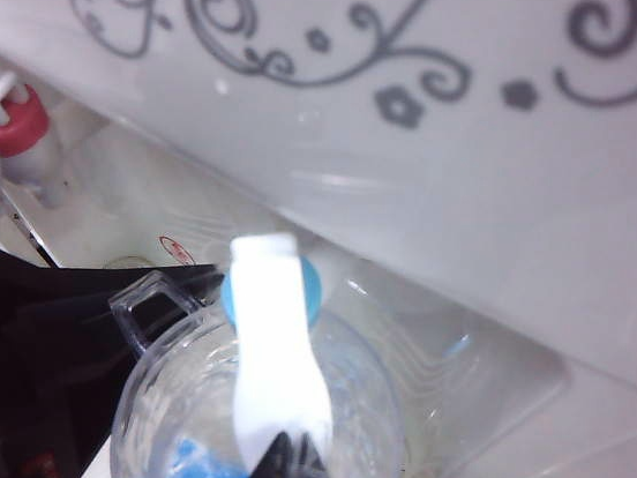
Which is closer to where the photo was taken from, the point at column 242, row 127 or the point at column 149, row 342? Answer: I'd say the point at column 242, row 127.
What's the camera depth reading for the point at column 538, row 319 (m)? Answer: Roughly 0.08 m.
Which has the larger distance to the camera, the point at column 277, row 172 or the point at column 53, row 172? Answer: The point at column 53, row 172.
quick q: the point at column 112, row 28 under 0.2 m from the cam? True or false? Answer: true
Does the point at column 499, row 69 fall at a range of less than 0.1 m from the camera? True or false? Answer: true
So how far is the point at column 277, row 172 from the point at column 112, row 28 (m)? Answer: About 0.03 m, straight-line.
